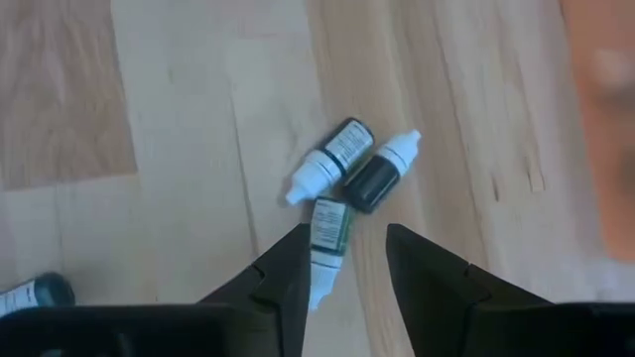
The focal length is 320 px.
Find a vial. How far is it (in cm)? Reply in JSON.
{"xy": [327, 164], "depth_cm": 14.1}
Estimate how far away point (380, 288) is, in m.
0.161
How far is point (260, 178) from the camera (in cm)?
15.0
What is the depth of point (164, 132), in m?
0.140
